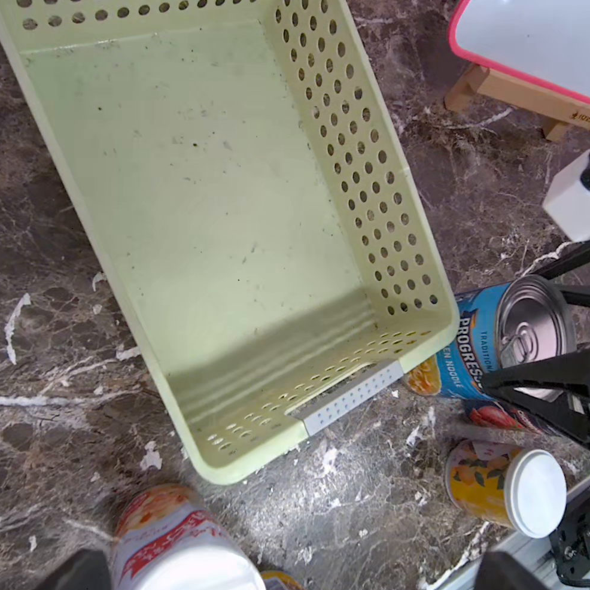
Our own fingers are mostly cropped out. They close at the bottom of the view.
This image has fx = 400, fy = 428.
Along the gripper's forward direction, how far do the fingertips have left to the blue-labelled can located at 517,325? Give it in millimetres. Leave out the unit.
Answer:
189
left or right of the jaws: the blue-labelled can located at 517,325
Answer:
right
How far away from the fingertips is the basket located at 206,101? Give it in millimetres. Leave out the unit.
Answer:
318
